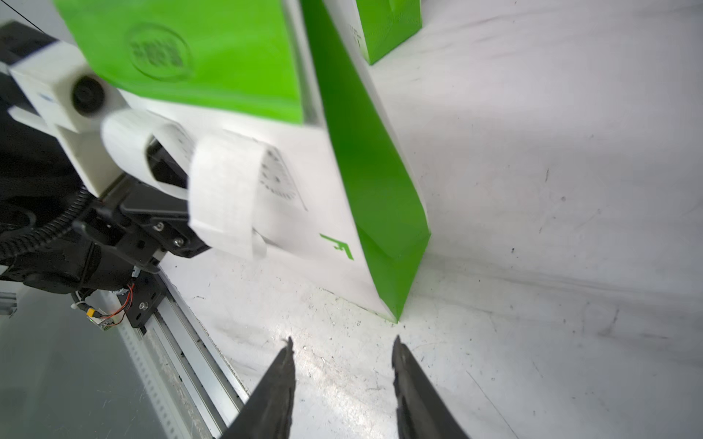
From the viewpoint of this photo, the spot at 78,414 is 14.1 inches away.
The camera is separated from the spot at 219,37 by 2.5 inches.
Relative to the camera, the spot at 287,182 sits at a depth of 3.8 inches.
